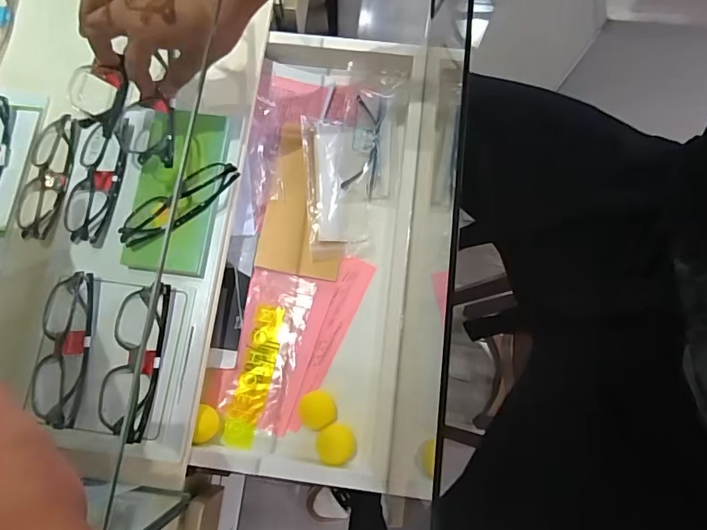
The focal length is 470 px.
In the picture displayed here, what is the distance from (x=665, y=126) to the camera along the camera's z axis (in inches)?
25.07

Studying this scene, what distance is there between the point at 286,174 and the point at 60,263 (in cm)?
27.0

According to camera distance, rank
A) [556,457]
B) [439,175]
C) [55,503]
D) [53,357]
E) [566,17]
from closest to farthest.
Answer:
[55,503] < [53,357] < [556,457] < [439,175] < [566,17]

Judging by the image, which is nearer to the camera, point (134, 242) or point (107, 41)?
point (107, 41)

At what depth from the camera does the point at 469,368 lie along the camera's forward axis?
3.742ft

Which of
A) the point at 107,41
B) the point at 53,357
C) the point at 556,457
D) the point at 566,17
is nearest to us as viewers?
the point at 107,41

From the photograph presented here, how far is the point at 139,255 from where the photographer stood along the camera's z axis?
47.4 cm

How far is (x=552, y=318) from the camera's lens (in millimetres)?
494

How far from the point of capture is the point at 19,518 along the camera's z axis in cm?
21.0

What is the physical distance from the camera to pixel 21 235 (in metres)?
0.50

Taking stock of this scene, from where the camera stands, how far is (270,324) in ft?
1.78

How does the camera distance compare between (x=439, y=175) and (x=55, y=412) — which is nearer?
(x=55, y=412)

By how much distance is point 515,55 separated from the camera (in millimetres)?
1428

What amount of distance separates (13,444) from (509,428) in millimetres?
477

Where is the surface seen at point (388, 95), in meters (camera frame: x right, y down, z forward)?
(0.044, -0.219, 0.605)

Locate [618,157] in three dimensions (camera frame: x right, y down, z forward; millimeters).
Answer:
(293, -120, 531)

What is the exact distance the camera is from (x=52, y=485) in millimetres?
228

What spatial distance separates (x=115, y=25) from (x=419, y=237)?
38.0 cm

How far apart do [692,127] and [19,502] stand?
0.78 m

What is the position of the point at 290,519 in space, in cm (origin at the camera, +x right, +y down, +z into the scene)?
(-14.4, 57.7, 105.1)

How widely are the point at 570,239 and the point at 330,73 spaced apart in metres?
0.36

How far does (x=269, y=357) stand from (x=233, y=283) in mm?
96

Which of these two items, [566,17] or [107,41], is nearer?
[107,41]
